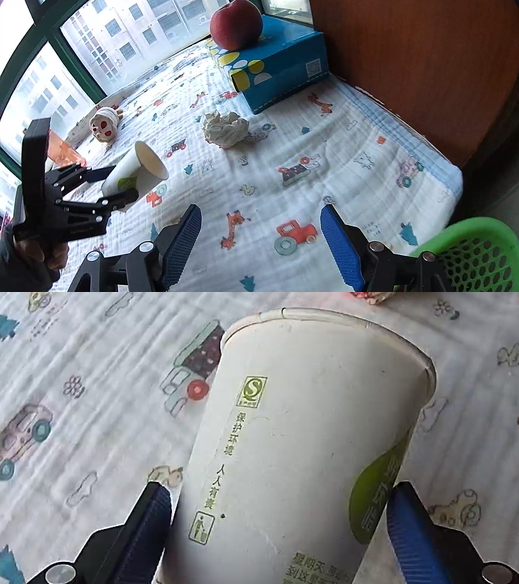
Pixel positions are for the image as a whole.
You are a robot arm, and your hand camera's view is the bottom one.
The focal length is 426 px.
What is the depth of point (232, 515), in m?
0.097
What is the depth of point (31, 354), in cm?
23.4
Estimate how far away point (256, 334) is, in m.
0.120
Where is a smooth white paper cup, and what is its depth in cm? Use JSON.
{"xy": [297, 461], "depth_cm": 10.0}
